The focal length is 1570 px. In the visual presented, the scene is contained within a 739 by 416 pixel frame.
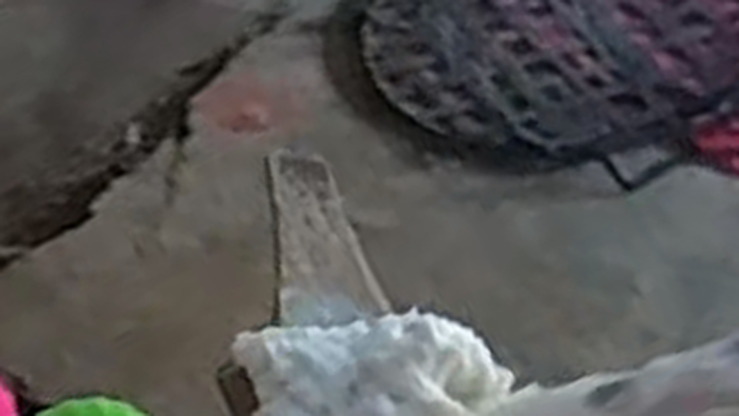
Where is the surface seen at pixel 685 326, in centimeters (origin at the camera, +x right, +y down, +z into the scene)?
(24.1, 9.1, 123.2)

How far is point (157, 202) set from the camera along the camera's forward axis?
137.4 cm

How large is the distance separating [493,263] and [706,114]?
0.885 feet

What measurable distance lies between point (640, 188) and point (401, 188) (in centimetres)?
19.9

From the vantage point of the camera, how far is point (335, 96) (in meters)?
1.475

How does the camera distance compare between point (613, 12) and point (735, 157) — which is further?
point (613, 12)

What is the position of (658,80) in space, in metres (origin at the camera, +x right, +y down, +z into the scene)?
(0.264, -0.117, 1.478)

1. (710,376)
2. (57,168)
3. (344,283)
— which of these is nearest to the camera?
(710,376)

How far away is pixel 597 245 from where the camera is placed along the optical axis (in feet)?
4.262

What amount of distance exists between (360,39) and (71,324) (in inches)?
18.27

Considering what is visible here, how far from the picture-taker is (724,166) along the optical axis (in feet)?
4.511

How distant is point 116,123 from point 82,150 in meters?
0.048

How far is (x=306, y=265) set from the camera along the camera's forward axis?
1.555 ft

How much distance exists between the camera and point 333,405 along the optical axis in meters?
0.389

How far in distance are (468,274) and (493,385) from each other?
869 mm

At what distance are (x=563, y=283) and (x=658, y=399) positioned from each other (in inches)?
35.61

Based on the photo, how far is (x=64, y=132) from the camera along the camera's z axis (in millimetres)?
1515

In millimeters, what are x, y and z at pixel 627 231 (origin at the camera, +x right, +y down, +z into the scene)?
(209, 20, 1312)

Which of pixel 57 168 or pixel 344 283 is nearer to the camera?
pixel 344 283

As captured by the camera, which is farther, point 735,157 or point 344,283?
point 735,157

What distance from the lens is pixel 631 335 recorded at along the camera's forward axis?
1.231 meters

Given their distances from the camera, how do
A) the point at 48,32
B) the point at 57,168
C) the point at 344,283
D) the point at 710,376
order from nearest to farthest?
the point at 710,376 → the point at 344,283 → the point at 57,168 → the point at 48,32
